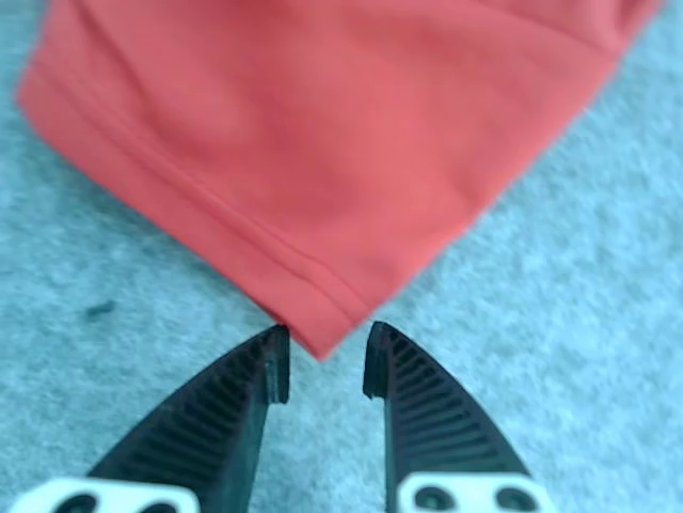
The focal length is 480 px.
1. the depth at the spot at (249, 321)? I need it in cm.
That's 14.2 centimetres.
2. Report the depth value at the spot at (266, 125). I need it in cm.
I'd say 12.3 centimetres.
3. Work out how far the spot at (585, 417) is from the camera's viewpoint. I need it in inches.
Roughly 5.7 inches.
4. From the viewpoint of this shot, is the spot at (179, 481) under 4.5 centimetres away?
no
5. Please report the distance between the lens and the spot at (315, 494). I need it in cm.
Estimated at 14.8 centimetres.
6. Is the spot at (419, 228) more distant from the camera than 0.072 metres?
yes
